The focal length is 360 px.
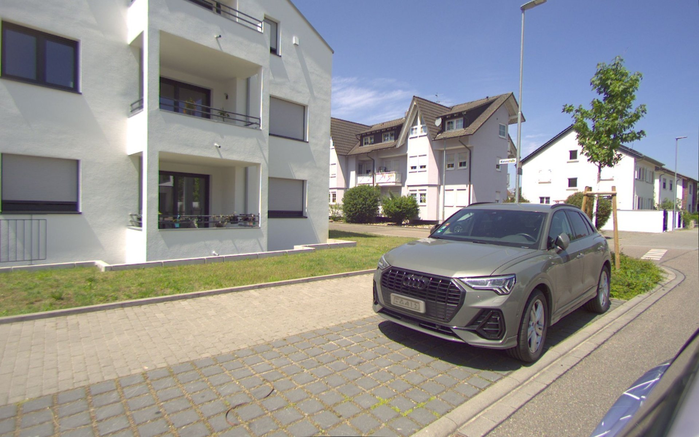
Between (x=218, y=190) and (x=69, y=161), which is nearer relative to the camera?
(x=69, y=161)

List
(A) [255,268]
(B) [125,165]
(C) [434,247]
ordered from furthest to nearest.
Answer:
(B) [125,165], (A) [255,268], (C) [434,247]

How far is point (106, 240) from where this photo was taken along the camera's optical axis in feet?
31.0

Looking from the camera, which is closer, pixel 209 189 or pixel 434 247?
pixel 434 247

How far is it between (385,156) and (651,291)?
2899cm

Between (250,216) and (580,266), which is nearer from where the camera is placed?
(580,266)

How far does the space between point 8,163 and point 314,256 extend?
7.39 metres

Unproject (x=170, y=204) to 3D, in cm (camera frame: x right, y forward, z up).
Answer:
(-578, 1200, 31)

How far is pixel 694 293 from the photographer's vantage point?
6705mm

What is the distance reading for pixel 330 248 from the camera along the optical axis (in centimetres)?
1300

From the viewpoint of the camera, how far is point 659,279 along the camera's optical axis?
7.44m

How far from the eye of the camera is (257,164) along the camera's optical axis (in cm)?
1114

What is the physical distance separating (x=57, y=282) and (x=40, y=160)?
3982 mm

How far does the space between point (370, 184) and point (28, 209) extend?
26.2 meters

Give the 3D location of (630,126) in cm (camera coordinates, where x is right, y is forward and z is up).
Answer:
(587, 744, 174)

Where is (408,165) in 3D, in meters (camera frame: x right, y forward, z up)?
(5.55, 31.72, 4.17)

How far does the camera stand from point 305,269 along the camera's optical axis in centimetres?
784

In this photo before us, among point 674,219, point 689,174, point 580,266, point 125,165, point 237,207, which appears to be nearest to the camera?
point 580,266

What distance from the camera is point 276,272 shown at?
25.0 ft

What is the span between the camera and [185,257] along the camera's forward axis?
9.44 m

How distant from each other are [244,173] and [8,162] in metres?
5.90

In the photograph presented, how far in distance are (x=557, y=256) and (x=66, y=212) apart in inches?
412

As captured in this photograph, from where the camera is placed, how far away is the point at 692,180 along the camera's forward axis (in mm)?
51135
